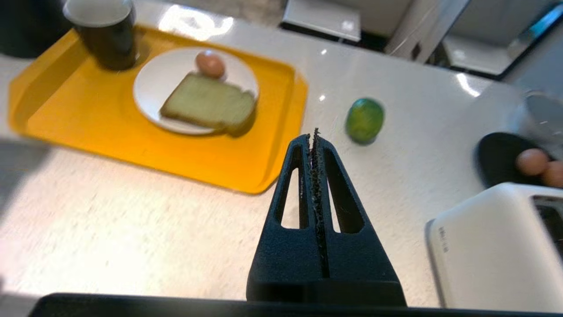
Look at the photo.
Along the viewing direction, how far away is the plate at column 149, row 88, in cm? Roughly 46.6 cm from the viewpoint.
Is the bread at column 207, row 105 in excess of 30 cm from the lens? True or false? true
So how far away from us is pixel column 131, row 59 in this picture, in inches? 19.2 in from the camera.
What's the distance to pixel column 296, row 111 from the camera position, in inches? About 18.7 in.
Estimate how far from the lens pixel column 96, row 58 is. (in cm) About 46.1 cm.
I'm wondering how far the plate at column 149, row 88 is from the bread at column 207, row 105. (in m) It comes to 0.107 m.
